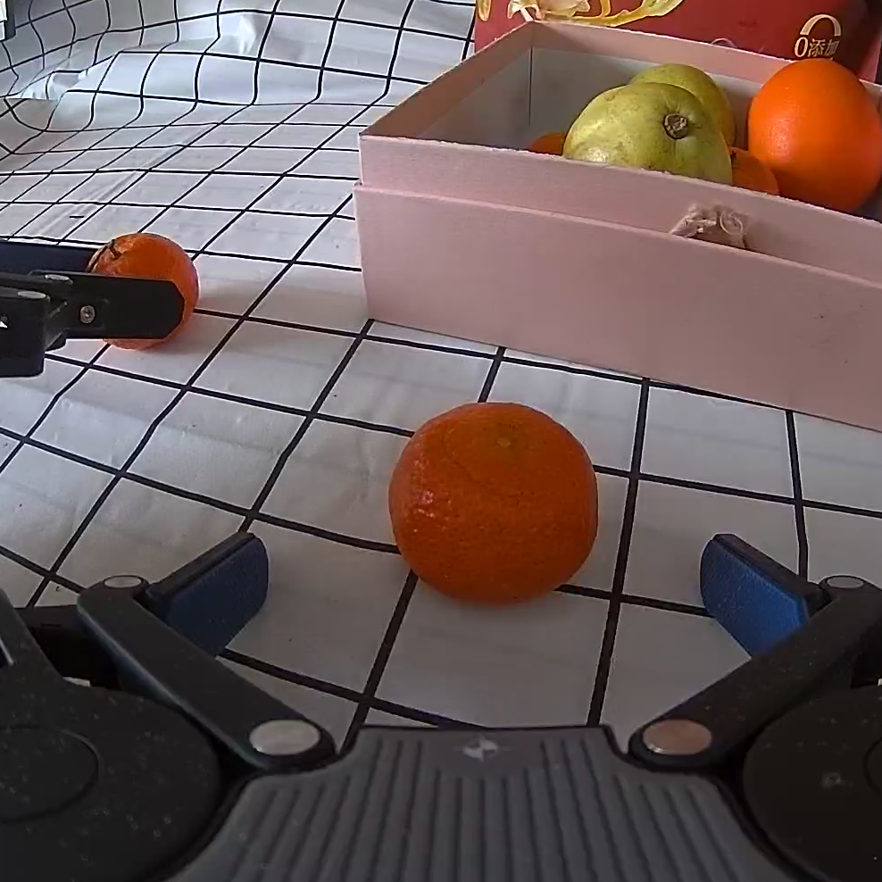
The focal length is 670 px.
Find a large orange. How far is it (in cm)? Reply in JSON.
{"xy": [491, 486], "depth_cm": 13.1}
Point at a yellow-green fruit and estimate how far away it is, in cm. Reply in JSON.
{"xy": [650, 123], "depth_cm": 18.8}
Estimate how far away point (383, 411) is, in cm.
19.5
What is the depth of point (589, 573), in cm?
15.3
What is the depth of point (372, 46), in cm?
41.1
